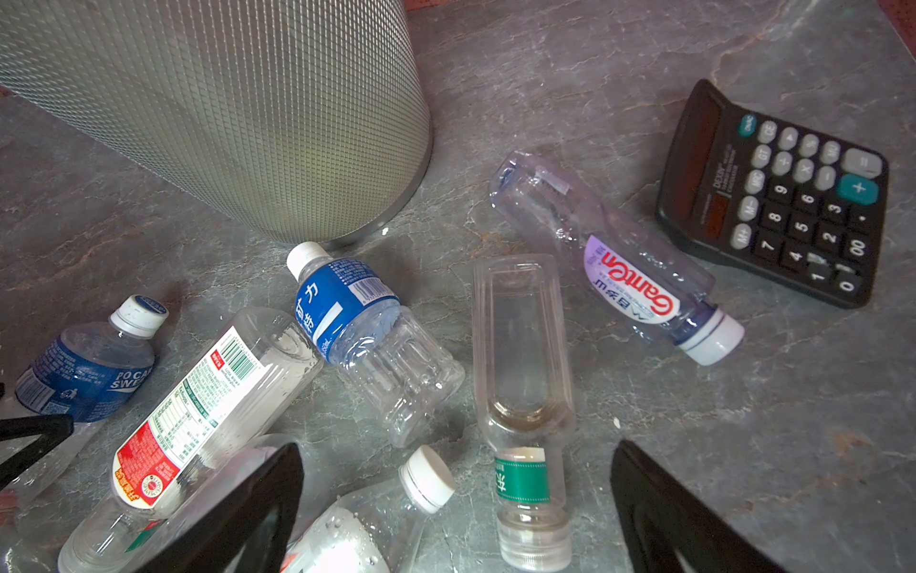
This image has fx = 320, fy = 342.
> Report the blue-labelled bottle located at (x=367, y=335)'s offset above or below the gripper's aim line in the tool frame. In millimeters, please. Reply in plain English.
The up/down offset of the blue-labelled bottle located at (x=367, y=335) from the tool axis, in gripper coordinates, is 35 mm down.
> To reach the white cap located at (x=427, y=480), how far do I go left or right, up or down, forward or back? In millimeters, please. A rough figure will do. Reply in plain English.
Should be 13 mm to the left, 96 mm down and 57 mm forward.
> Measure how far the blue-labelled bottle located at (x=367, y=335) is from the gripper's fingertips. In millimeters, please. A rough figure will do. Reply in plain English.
My estimate: 123 mm.
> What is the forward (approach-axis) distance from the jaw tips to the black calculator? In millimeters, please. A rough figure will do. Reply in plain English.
About 161 mm along the axis.
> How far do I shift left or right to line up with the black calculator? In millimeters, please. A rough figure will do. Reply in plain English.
That's 228 mm to the right.
